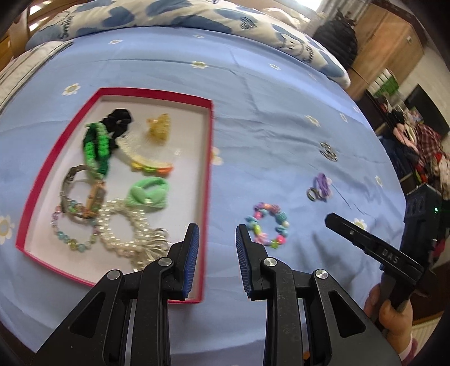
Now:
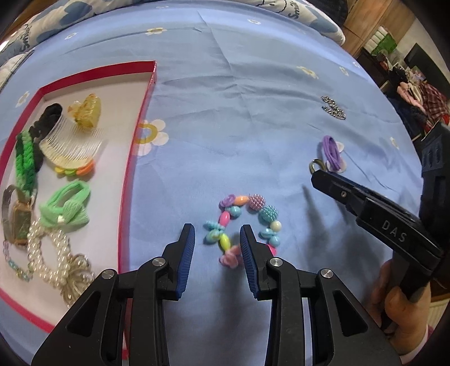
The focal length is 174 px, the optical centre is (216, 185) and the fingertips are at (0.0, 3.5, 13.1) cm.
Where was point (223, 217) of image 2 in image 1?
[257, 214]
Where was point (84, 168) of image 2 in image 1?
[165, 169]
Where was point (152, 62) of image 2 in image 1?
[209, 101]
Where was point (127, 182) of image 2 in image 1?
[207, 184]
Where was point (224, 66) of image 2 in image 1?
[255, 112]
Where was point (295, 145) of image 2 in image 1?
[299, 177]
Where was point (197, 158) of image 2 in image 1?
[240, 178]
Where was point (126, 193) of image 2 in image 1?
[207, 191]
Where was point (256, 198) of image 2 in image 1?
[275, 206]
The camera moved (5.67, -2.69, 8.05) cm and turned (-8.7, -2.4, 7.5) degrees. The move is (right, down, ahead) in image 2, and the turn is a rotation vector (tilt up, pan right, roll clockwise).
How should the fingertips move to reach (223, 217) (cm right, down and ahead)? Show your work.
Same point in image 1: (257, 214)
Lens distortion: small
With the camera's turn undone = (257, 214) rotated by (8.7, 2.4, -7.5) degrees = (266, 182)
Parallax in x = 266 - 223 = 43 px
Pixels from centre = 266 - 216 = 50 px
Depth = (focal length * move right - pixels from centre * move ahead) / parallax = (174 * 5.67 - 50 * 8.05) / 43 = (986.58 - 402.5) / 43 = 584.08 / 43 = 13.6 cm
Right of the camera = (x - centre x) * depth / focal length = (223 - 216) * 13.6 / 174 = 0.5 cm
Down from the camera = (y - centre y) * depth / focal length = (217 - 185) * 13.6 / 174 = 2.5 cm
From the fingertips = (right, down, depth) - fingertips = (0.5, 2.5, 13.6) - (0.0, 3.5, 13.1) = (0.5, -1.0, 0.5) cm
Between the fingers? maybe
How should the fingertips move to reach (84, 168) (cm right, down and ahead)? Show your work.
Same point in image 1: (165, 169)
Lens distortion: too large to triangulate
Depth ~ 11.6 cm
Right of the camera ~ -11.3 cm
Down from the camera ~ -1.4 cm
From the fingertips = (right, down, depth) - fingertips = (-11.3, -1.4, 11.6) - (0.0, 3.5, 13.1) = (-11.3, -4.9, -1.5) cm
Between the fingers? no
